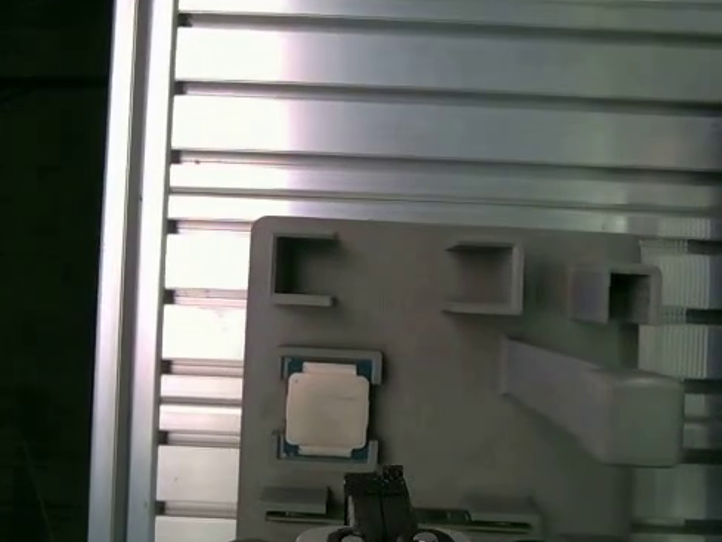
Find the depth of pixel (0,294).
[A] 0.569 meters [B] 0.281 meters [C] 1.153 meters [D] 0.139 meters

C

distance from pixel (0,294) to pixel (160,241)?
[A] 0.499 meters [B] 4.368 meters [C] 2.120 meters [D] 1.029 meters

D

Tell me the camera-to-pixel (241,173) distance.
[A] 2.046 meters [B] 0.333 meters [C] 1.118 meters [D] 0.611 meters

B

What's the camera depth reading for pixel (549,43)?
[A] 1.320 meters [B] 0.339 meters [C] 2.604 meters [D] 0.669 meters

B

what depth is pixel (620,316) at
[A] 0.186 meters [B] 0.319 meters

B

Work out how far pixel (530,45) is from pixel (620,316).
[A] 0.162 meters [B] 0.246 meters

A

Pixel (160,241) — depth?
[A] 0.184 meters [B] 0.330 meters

B

